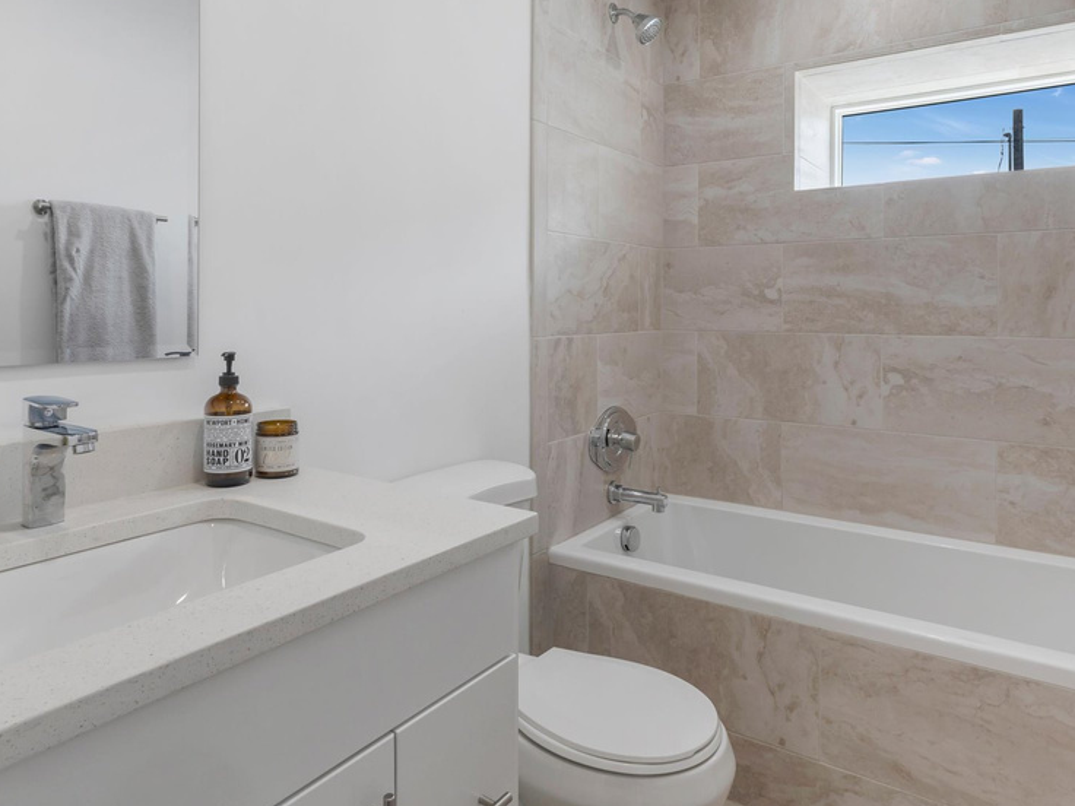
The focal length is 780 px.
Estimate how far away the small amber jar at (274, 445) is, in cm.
134.9
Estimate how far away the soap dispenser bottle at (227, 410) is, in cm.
129.0
